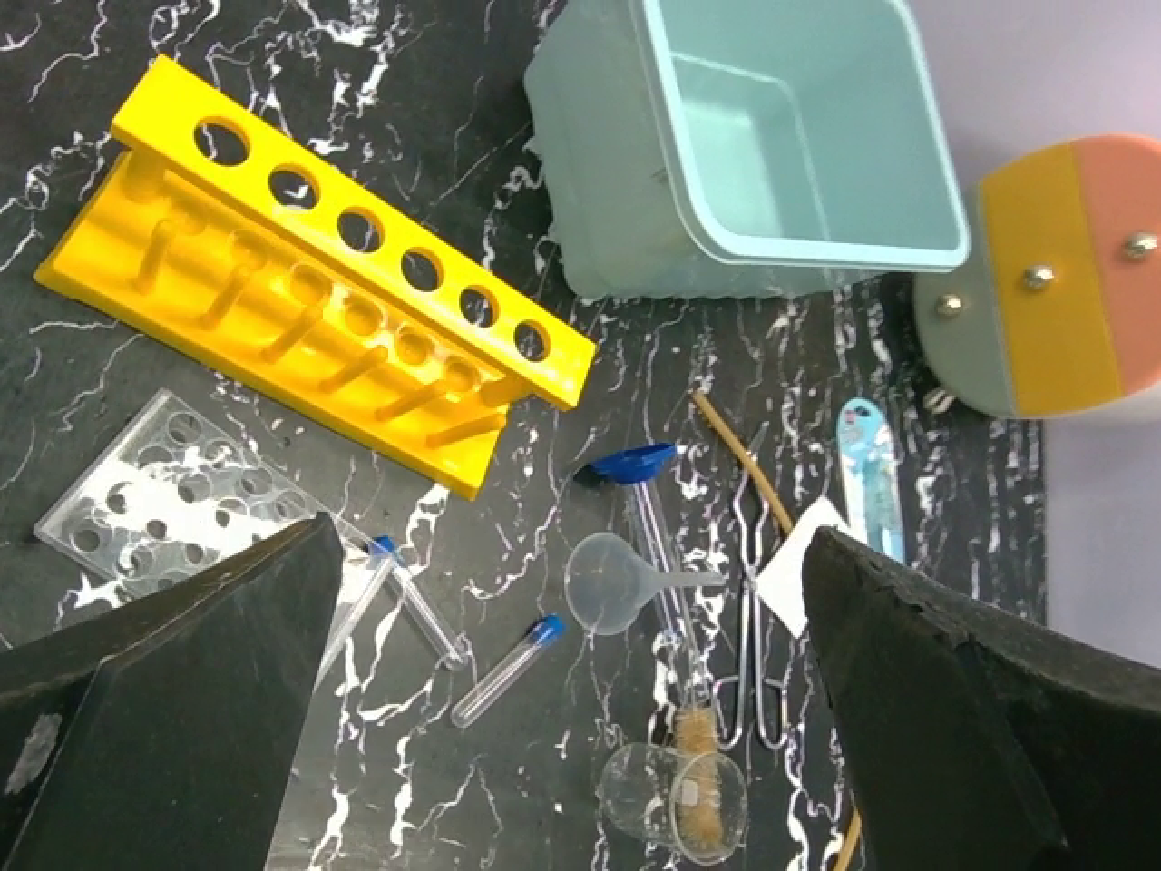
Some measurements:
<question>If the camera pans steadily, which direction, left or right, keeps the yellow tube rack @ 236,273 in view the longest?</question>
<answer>left</answer>
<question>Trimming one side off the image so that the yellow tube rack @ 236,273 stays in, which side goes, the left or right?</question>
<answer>right</answer>
